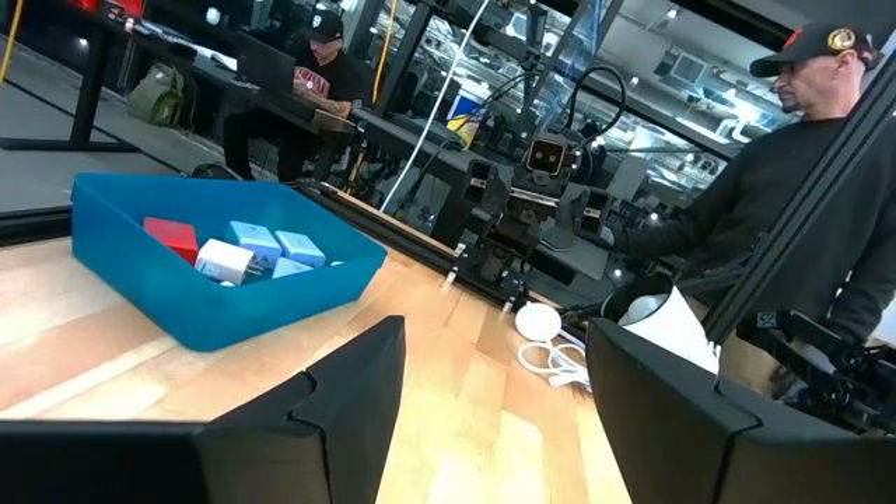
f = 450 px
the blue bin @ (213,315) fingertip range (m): 0.294
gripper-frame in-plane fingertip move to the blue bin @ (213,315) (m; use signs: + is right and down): (-0.188, 0.100)
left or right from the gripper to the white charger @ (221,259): left
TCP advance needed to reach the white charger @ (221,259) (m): 0.307
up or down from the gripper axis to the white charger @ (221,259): down
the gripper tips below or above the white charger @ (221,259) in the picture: below
